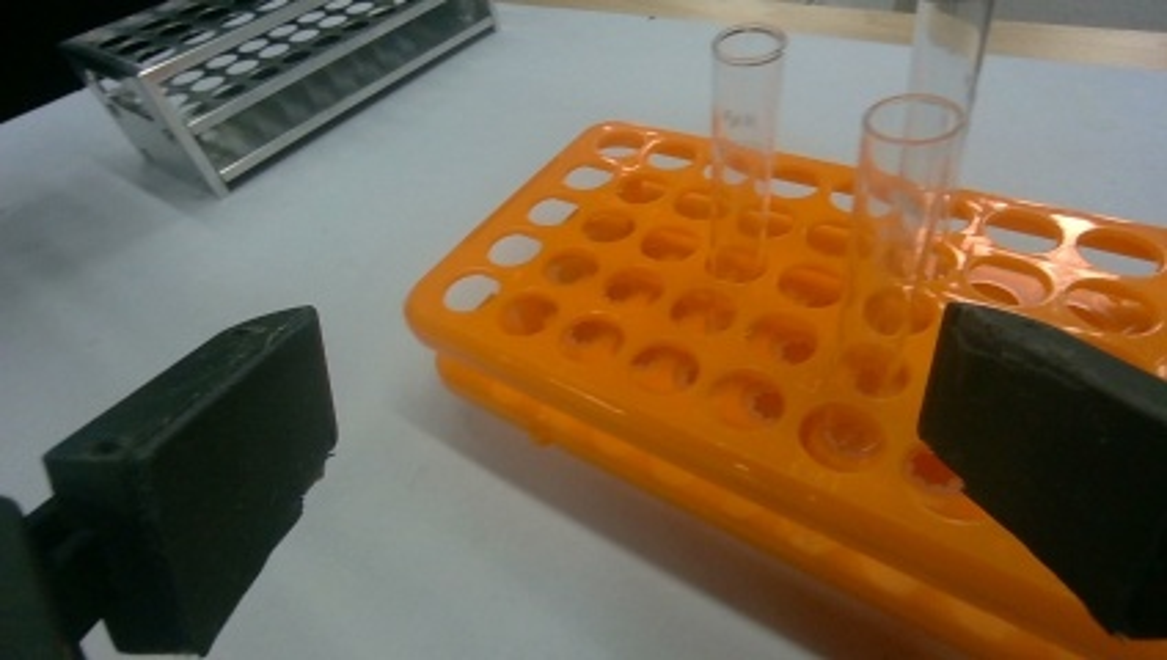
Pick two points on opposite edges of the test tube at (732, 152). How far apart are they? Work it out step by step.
True size ≈ 1.4 cm
Edge pixels: (711, 152), (771, 154)
Size in the image = √((771 - 711)² + (154 - 152)²) = 60 px
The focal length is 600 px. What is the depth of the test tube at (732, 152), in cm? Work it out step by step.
Distance from the camera = focal length × true size / size in the image = 600 × 1.4 / 60 = 14.0 cm
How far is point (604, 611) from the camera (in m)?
0.162
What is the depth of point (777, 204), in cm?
19.2
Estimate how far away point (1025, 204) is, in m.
0.177
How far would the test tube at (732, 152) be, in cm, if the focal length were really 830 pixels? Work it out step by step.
Distance from the camera = focal length × true size / size in the image = 830 × 1.4 / 60 = 19.4 cm
